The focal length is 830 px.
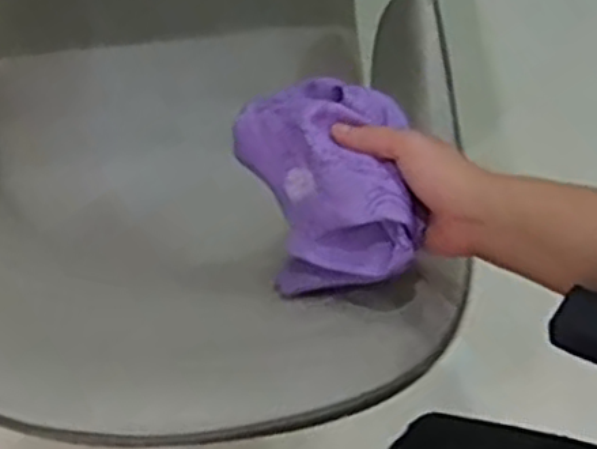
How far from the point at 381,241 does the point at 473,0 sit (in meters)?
1.24

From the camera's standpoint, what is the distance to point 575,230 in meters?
0.53

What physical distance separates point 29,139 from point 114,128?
11.4 cm

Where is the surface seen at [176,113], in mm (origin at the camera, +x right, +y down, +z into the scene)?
(-152, -137, 1017)

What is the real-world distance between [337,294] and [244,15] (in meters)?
0.59

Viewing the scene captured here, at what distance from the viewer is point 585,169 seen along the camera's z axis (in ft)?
5.67

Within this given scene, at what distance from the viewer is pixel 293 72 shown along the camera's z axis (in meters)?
1.05

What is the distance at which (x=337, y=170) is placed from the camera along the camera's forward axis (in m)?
0.61

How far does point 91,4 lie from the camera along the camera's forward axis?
3.549ft

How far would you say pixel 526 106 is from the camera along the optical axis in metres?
1.73

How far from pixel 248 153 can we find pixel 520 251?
0.23 m

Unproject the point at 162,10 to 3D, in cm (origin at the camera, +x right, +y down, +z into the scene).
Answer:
(-18.5, -29.3, 110.3)

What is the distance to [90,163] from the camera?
103.0 cm

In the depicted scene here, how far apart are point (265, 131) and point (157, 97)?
394 mm

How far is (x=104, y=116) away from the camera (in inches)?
40.64

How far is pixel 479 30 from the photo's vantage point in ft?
5.64

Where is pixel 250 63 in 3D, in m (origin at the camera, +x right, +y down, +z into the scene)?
(-0.059, -0.203, 1.035)
